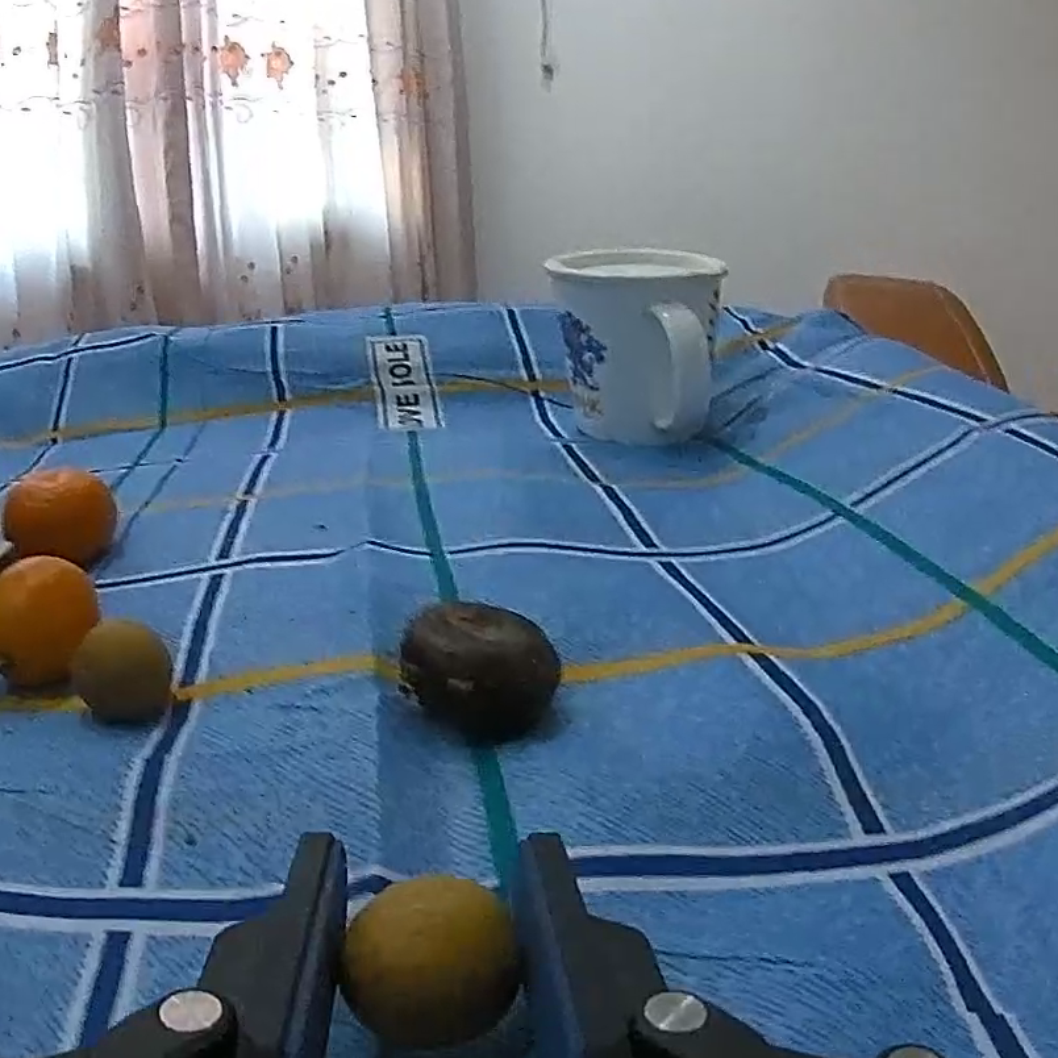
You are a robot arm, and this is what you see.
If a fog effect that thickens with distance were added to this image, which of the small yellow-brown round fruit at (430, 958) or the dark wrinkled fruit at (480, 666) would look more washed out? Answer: the dark wrinkled fruit
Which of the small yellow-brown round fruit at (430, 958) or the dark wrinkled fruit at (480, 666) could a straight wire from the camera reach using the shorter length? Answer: the small yellow-brown round fruit
